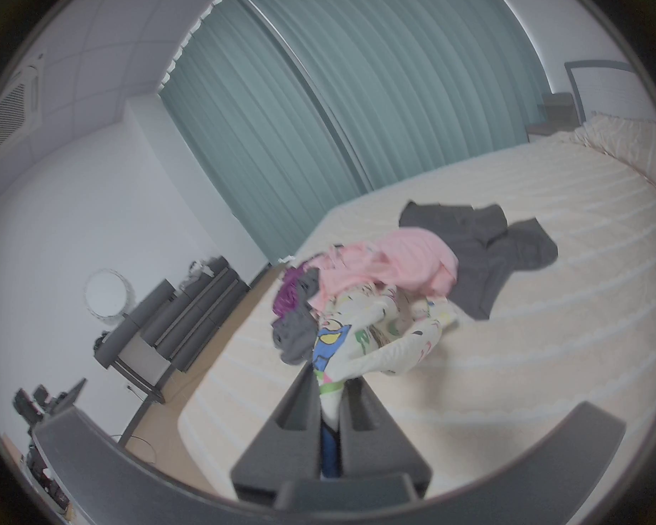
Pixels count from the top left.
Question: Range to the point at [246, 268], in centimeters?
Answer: The depth is 211.6 cm.

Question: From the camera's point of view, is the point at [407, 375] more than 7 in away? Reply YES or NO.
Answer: YES

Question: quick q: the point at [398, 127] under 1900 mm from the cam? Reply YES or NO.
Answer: YES

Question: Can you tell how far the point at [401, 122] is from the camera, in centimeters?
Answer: Roughly 105.7 cm from the viewpoint.

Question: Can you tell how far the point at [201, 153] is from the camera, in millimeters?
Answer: Depth: 1676 mm.

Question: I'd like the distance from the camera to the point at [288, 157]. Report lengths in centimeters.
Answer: Maybe 149.6 cm.

